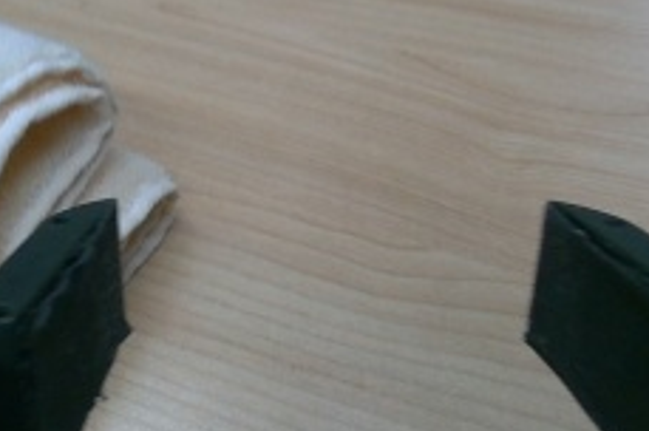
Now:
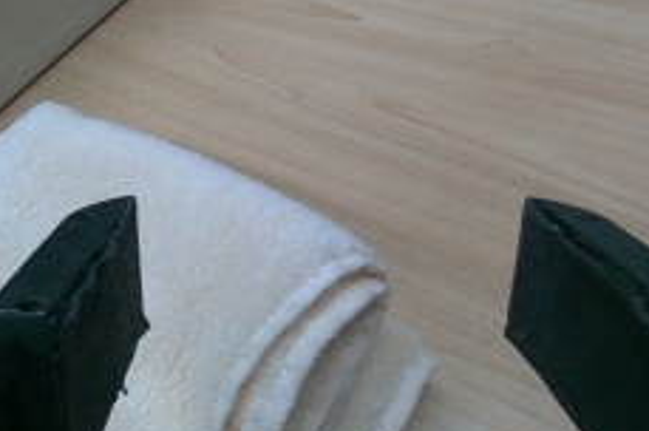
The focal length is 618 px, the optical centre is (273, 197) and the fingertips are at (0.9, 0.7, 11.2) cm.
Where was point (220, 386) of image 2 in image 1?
out of view
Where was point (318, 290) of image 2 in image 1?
[24, 81]
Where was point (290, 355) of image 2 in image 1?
out of view
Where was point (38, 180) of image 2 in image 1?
out of view
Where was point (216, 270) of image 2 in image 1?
out of view
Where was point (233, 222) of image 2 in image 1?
out of view
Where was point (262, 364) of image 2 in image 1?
out of view
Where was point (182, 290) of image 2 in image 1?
out of view
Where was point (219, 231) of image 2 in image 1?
out of view
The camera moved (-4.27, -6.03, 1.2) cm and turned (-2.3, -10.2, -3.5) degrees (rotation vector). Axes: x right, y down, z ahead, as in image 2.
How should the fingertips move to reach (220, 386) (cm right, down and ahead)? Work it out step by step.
Match in image 1: out of view, so can't triangulate
Estimated depth ≈ 14.7 cm
Right of the camera = (x − centre x) × depth / focal length = (220 − 273) × 14.7 / 618 = -1.3 cm
Down from the camera = (y − centre y) × depth / focal length = (386 − 197) × 14.7 / 618 = 4.5 cm
From the fingertips = (right, down, depth) − fingertips = (-1.3, 4.5, 14.7) − (0.9, 0.7, 11.2) = (-2.2, 3.8, 3.5) cm
Between the fingers? no
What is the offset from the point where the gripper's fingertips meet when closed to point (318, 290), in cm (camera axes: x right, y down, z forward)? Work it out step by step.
Match in image 1: (24, 81)
Lens distortion: small
Corrected for the turn = (24, 81) rotated by (2.3, 10.2, 3.5) degrees = (151, 51)
Shift in y = 51 − 290 = -239 px
Pixels from centre = 51 − 197 = -146 px
Depth = (focal length × move down − pixels from centre × move ahead) / shift = (618 × (-6.03) − (-146) × 1.2) / (-239) = (-3726.54 − (-175.2)) / (-239) = -3551.34 / (-239) = 14.9 cm
Right of the camera = (x − centre x) × depth / focal length = (318 − 273) × 14.9 / 618 = 1.1 cm
Down from the camera = (y − centre y) × depth / focal length = (290 − 197) × 14.9 / 618 = 2.2 cm
From the fingertips = (right, down, depth) − fingertips = (1.1, 2.2, 14.9) − (0.9, 0.7, 11.2) = (0.2, 1.5, 3.7) cm
Between the fingers? no
